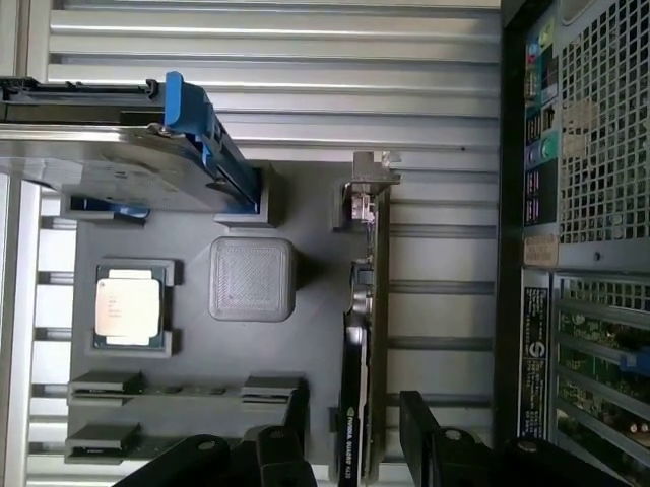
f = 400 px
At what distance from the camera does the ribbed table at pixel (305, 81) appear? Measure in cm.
Depth: 28.2 cm.
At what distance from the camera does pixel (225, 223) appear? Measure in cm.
Depth: 25.4 cm.
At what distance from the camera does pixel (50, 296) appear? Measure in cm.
Depth: 27.9 cm.
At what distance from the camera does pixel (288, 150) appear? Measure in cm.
Depth: 28.1 cm.
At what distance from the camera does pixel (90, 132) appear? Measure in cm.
Depth: 12.8 cm.
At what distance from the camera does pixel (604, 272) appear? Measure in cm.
Depth: 19.1 cm.
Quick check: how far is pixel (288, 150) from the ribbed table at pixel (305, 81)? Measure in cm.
Estimated: 5.1 cm.
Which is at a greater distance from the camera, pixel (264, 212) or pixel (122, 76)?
I think pixel (122, 76).
